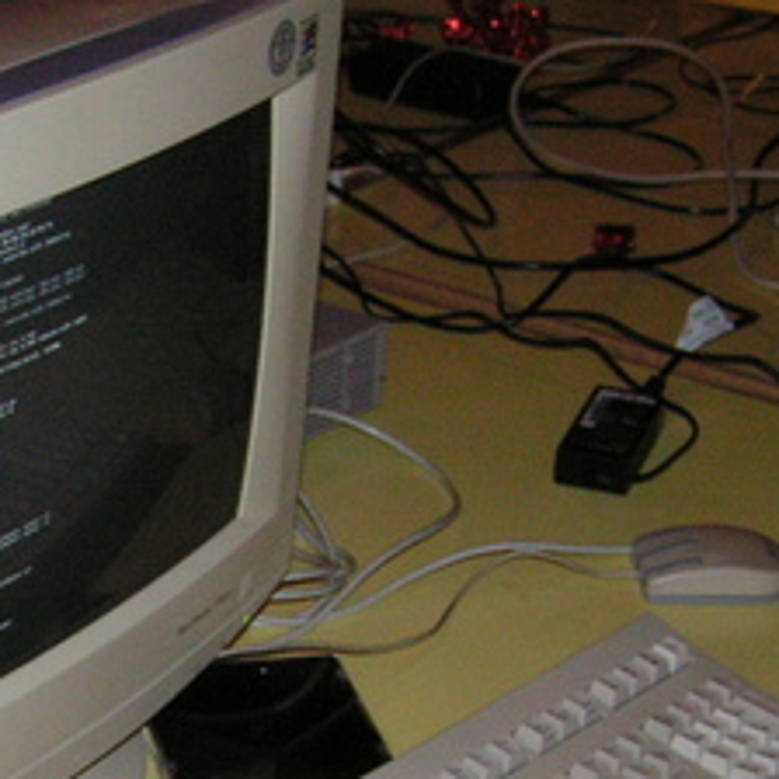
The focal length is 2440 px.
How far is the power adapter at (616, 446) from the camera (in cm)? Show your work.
Endpoints: (629, 389), (587, 491)
True size ≈ 7.6 cm
Size in pixels = √((629 - 587)² + (491 - 389)²) = 110 px
Depth = focal length × true size / size in pixels = 2440 × 7.6 / 110 = 168.6 cm
